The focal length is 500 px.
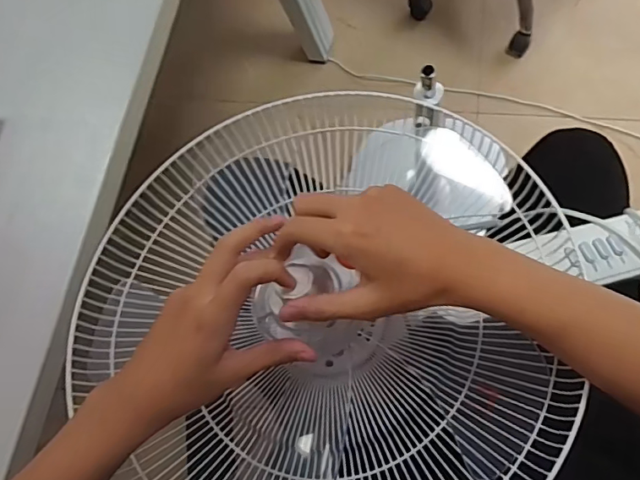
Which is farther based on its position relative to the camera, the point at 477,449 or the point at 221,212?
the point at 221,212

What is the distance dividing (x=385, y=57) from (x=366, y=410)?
124.4cm

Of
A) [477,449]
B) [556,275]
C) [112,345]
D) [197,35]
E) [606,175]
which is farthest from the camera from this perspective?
[197,35]

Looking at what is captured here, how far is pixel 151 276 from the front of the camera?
0.540m

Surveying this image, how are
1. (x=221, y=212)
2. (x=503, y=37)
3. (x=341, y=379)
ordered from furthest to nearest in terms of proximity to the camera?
(x=503, y=37)
(x=221, y=212)
(x=341, y=379)

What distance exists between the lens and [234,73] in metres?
1.560

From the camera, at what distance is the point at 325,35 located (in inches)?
57.17

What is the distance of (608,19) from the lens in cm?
137.4

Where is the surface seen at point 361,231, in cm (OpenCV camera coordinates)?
(2.8, -0.5, 31.9)

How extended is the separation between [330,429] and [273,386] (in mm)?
66

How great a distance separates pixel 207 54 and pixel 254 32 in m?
0.156

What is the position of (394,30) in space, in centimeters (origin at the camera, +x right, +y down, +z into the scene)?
(22.5, -61.1, 147.1)

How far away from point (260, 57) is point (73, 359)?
4.131 ft

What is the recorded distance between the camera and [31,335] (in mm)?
549

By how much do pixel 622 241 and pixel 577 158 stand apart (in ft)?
0.811

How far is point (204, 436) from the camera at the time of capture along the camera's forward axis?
21.14 inches

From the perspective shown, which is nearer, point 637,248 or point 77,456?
point 77,456

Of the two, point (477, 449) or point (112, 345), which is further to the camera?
point (112, 345)

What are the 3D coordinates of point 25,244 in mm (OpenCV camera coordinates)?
(-285, 7, 536)

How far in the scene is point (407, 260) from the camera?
1.045ft

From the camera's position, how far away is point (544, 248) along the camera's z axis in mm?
420

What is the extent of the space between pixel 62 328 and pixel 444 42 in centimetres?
129.9

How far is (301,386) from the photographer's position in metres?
0.453
